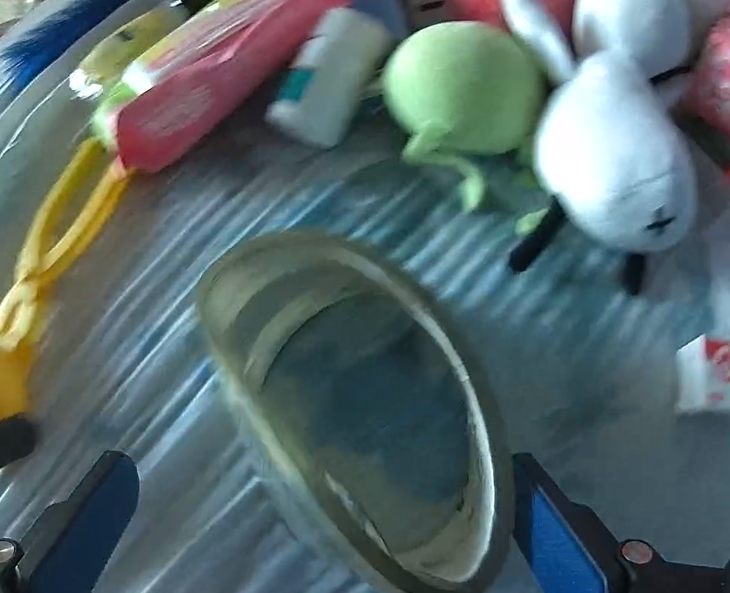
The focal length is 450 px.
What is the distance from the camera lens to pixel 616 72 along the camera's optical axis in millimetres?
121

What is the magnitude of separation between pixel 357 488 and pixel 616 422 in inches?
3.42

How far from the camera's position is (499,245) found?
159 mm

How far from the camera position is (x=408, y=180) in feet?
0.576

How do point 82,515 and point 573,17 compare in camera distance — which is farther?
point 573,17

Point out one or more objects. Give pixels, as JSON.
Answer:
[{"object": "large clear tape roll", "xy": [252, 382]}]

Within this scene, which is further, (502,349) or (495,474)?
(502,349)

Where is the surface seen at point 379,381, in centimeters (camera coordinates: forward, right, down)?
(14.2, 0.5, 2.6)

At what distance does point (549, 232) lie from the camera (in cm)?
14.1

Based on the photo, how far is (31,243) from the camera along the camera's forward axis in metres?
0.190

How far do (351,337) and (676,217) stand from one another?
0.371 feet

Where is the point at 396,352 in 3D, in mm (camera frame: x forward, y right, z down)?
(144, 10, 18)

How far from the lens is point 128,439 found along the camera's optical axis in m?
0.149

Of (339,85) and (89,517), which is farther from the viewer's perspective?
(339,85)

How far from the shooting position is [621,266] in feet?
0.483

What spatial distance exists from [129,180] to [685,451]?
26.4 cm

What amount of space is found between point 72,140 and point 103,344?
15.7 centimetres

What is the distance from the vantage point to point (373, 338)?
0.146 meters
